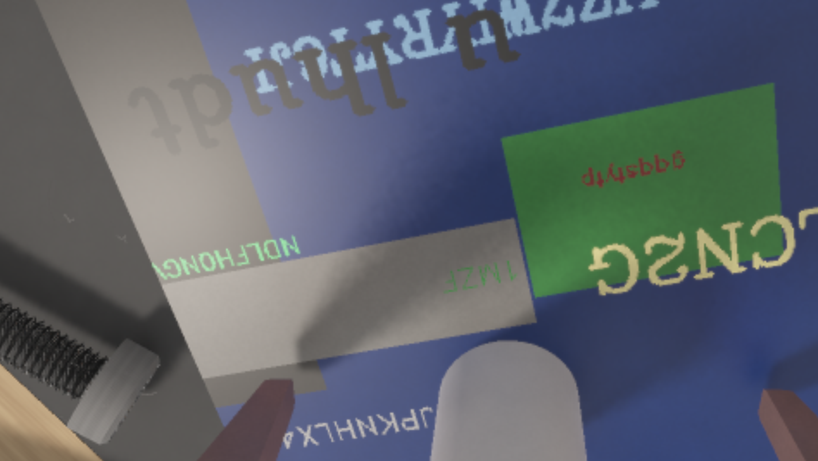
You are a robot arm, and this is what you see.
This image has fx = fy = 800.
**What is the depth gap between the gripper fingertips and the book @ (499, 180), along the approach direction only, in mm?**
6

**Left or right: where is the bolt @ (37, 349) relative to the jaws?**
left

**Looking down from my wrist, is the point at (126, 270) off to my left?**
Yes

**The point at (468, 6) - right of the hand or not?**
No

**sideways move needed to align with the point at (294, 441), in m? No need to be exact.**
0.05 left

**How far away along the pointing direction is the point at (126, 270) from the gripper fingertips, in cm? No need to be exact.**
3

